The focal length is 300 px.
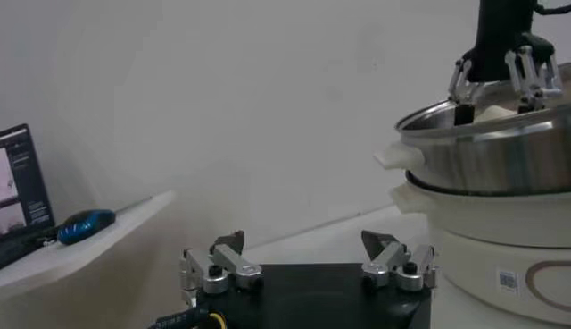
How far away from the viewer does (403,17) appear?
0.626m

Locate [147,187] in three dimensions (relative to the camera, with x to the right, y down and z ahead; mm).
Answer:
(-346, 45, 735)

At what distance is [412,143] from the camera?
0.345 metres

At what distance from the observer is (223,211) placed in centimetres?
73.8

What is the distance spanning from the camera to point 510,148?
25.6 cm

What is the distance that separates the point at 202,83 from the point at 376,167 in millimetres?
450

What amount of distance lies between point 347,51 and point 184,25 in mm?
369

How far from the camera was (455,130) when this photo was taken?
287 millimetres

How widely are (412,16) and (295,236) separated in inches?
21.94

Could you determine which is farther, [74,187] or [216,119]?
[74,187]

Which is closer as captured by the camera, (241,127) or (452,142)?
(452,142)

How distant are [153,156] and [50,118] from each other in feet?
0.891

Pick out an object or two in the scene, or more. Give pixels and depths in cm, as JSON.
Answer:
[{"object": "steamer", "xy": [500, 156], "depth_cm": 26.4}, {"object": "mouse", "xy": [86, 223], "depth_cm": 44.3}]

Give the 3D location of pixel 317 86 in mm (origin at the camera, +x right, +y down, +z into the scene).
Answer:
(71, -187, 664)

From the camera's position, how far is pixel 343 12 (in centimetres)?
63.2

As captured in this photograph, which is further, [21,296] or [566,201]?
[21,296]

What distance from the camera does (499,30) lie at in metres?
0.328

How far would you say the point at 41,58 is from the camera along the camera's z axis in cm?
68.8
